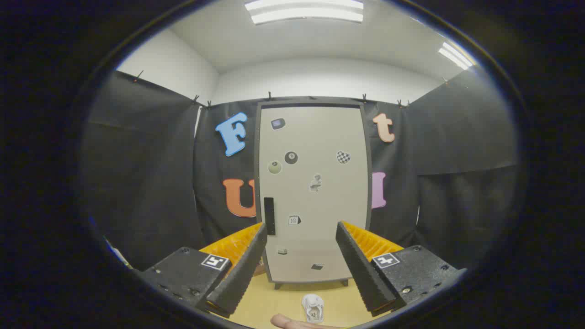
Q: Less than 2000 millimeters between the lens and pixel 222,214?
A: Yep.
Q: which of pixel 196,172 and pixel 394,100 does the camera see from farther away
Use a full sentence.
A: Between pixel 196,172 and pixel 394,100, the one lying at greater depth is pixel 394,100.
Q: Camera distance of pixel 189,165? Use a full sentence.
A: Measured from the camera, pixel 189,165 is 929 millimeters away.
